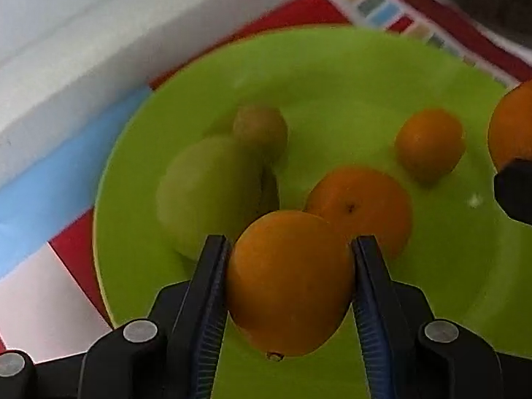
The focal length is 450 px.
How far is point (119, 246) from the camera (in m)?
0.167
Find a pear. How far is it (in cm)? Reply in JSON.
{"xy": [208, 193], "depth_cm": 15.0}
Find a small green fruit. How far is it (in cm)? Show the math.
Position in the image: (260, 129)
Edges: (239, 109), (285, 149)
Apparent size = √((285 − 239)² + (149 − 109)²) = 61 px
Real size ≈ 2.8 cm
Depth = focal length × real size ÷ apparent size = 450 × 2.8 ÷ 61 = 20.7 cm
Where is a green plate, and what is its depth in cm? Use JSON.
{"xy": [500, 281], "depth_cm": 17.0}
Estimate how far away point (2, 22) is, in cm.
16.4
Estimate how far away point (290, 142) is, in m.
0.218
